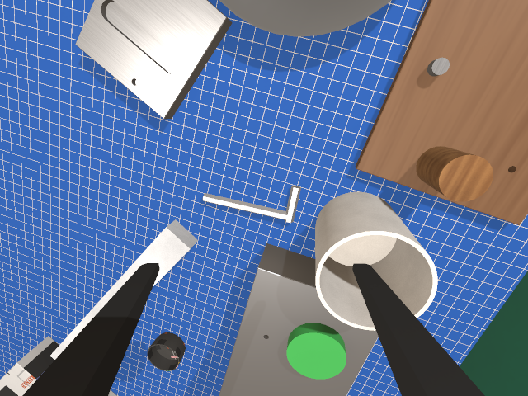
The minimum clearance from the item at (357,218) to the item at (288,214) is 0.020 meters.
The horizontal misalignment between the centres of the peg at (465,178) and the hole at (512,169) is 0.050 meters.
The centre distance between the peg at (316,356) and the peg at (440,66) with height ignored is 0.232 meters.
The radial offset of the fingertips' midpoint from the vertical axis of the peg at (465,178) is 0.119 meters.
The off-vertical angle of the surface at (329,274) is 0 degrees.
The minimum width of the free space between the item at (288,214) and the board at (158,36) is 0.072 meters.
